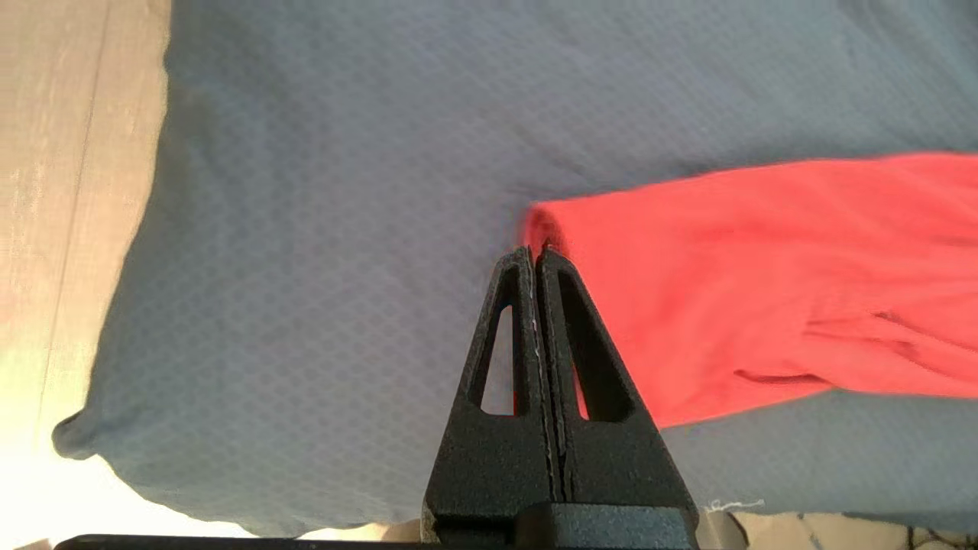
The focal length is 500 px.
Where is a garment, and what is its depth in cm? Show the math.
Position in the image: (779, 276)
Opposite edges: (748, 168), (770, 404)
Apparent size = √((770 - 748)² + (404 - 168)²) = 237 px
Physical size ≈ 11.8 cm
Depth = focal length · physical size / apparent size = 500 · 11.8 / 237 = 24.9 cm
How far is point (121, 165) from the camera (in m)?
0.667
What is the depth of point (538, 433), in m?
0.081
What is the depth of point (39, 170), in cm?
63.7
